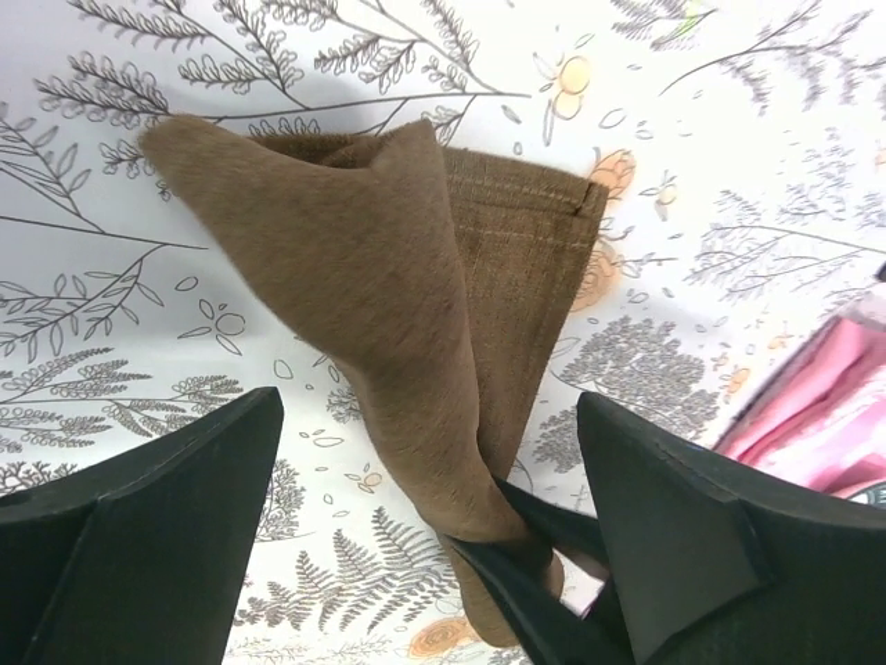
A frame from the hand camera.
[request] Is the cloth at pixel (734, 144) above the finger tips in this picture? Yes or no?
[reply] yes
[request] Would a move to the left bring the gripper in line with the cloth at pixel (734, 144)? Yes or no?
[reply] no
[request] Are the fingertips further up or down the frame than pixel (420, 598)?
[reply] up
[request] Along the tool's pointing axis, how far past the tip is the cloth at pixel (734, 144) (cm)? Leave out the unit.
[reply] 9.9
